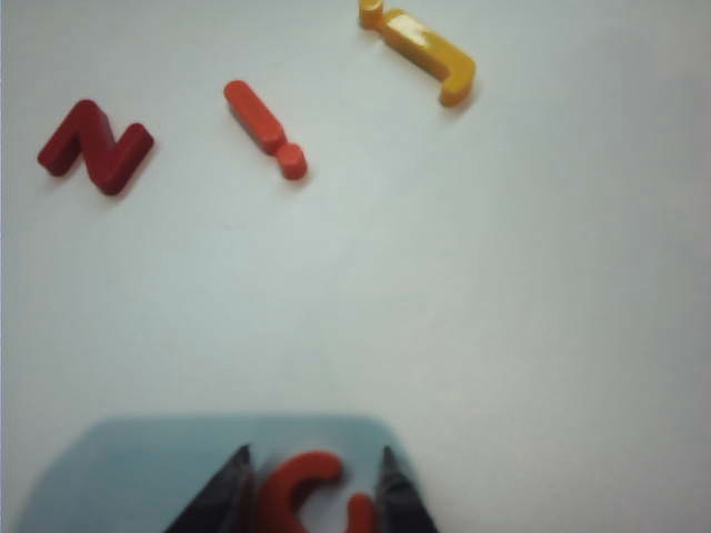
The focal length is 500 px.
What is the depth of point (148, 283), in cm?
12.4
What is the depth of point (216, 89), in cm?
14.1
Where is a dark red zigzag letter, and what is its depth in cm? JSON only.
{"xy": [84, 133], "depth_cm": 13.2}
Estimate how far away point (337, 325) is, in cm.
11.9
